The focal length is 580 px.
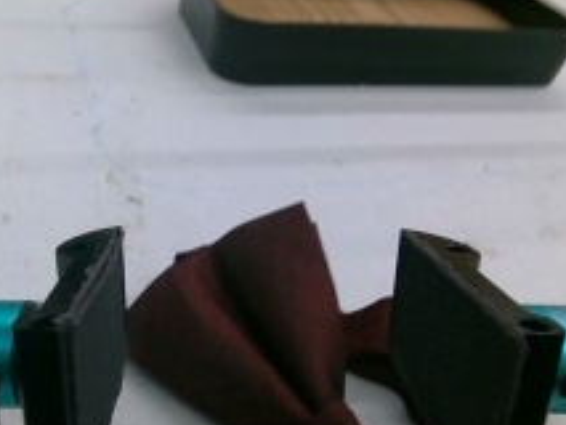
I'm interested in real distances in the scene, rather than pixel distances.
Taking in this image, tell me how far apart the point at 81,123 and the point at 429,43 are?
16.7 centimetres

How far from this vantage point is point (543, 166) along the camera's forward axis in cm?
26.7

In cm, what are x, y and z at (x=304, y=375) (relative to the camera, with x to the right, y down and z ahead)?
(0.4, 3.5, 12.4)

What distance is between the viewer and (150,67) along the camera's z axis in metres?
0.261

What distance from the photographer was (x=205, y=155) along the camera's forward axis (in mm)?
219

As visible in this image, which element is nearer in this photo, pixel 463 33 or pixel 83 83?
pixel 83 83

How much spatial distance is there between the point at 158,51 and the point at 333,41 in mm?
82

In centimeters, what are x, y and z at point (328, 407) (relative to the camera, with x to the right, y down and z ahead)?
(0.9, 4.1, 12.0)

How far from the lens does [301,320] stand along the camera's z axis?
0.132 meters

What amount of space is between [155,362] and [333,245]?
0.079 meters

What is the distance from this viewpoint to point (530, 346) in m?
0.072

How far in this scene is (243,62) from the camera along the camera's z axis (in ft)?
0.852

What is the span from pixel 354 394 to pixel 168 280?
5.7 cm

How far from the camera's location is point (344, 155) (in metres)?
0.239

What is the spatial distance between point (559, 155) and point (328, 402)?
20.3cm

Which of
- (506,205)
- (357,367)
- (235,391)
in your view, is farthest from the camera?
(506,205)

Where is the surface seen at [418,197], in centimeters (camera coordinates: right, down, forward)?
(5.0, -0.5, 22.7)

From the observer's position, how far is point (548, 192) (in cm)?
25.1

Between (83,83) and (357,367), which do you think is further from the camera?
(83,83)

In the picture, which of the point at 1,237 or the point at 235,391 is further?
the point at 1,237

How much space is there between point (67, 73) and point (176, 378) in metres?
0.163

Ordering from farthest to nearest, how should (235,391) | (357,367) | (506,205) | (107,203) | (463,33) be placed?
1. (463,33)
2. (506,205)
3. (107,203)
4. (357,367)
5. (235,391)

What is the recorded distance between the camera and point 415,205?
0.732 feet
